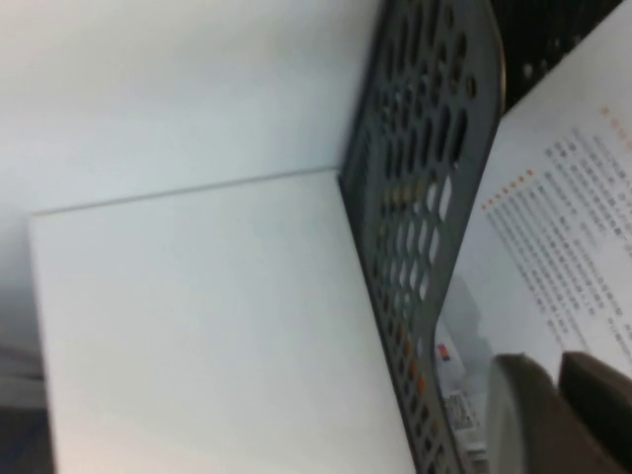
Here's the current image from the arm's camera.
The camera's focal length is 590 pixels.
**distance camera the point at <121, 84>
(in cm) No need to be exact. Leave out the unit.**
31

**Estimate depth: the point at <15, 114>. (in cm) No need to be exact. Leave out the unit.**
32

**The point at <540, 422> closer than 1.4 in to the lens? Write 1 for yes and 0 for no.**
0

